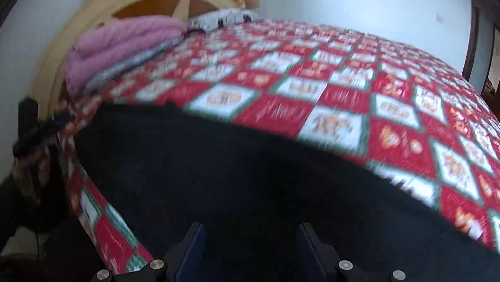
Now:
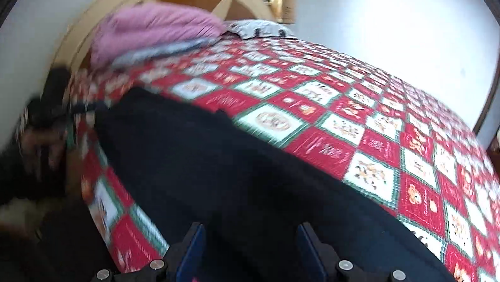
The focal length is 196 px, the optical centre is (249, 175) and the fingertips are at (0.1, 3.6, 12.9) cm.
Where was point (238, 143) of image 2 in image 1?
[190, 128]
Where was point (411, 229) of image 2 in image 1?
[387, 175]
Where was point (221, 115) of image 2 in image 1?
[171, 106]
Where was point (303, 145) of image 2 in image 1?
[252, 113]
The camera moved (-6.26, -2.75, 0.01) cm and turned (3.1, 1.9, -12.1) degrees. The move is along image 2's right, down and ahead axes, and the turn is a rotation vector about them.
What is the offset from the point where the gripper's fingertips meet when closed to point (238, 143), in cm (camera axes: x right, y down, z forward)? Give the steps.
Match in image 1: (190, 128)
Lens distortion: too large to triangulate
Estimated depth ~ 22.4 cm
Right of the camera = (x - centre x) * depth / focal length = (238 - 249) * 22.4 / 196 = -1.3 cm
Down from the camera = (y - centre y) * depth / focal length = (143 - 175) * 22.4 / 196 = -3.7 cm
Offset = (right, down, depth) - fingertips = (-1.3, -3.7, 22.4) - (0.1, 3.6, 12.9) = (-1.4, -7.3, 9.5) cm
Would the fingertips close on that exact spot? no
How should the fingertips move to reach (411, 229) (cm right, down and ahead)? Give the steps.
Match in image 1: (387, 175)
Lens distortion: too large to triangulate
Estimated depth ~ 16.6 cm
Right of the camera ~ 19.5 cm
Down from the camera ~ 6.5 cm
Offset = (right, down, depth) - fingertips = (19.5, 6.5, 16.6) - (0.1, 3.6, 12.9) = (19.4, 2.9, 3.7) cm
Would the fingertips close on that exact spot? no
